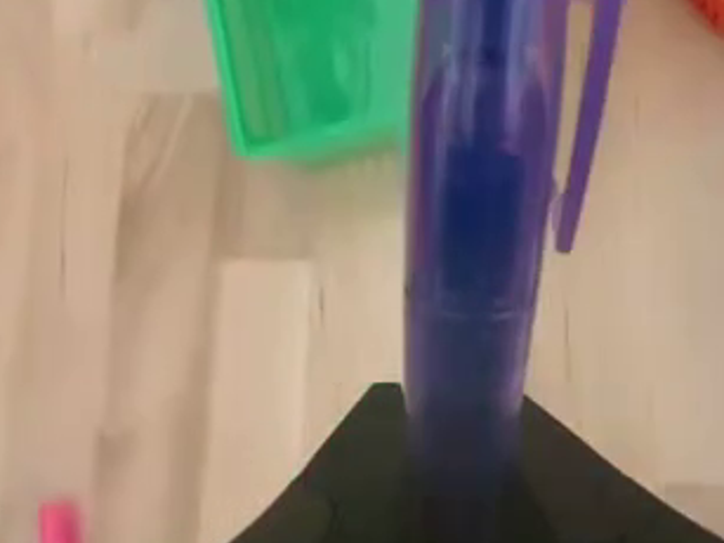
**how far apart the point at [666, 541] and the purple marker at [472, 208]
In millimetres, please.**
32

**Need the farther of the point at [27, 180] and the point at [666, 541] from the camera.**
point at [27, 180]

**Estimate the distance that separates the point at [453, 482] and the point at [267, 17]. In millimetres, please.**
307

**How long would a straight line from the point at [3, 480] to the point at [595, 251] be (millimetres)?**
276

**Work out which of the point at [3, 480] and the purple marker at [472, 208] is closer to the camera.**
purple marker at [472, 208]

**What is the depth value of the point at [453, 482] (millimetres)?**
79

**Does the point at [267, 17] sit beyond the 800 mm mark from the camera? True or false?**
false

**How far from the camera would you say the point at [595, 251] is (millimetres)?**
310

